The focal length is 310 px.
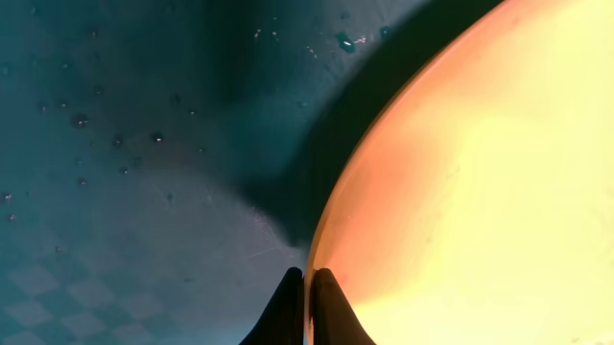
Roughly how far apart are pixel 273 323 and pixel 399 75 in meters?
0.070

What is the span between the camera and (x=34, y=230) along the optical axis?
0.095m

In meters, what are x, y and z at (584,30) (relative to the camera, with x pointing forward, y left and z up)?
(0.088, -0.079, 0.041)

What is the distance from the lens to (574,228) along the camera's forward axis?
12.2 cm

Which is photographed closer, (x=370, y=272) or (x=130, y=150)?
(x=130, y=150)

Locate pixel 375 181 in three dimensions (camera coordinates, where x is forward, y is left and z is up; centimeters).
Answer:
(9.9, -2.1, -0.3)

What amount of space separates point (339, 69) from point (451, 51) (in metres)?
0.033

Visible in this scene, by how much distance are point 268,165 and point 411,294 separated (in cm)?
8.3

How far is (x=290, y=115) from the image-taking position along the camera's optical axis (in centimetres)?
8.6

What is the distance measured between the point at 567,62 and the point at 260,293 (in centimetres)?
12.6

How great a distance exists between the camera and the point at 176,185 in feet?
0.302

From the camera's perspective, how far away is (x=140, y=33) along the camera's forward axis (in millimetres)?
73

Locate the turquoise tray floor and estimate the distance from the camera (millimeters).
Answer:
(116, 144), 85 millimeters

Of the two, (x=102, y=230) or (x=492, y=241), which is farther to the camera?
(x=492, y=241)

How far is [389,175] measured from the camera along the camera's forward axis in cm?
10.0

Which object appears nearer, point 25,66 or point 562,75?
point 25,66

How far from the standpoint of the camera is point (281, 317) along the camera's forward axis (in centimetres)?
6.4

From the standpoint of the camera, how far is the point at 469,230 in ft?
0.389
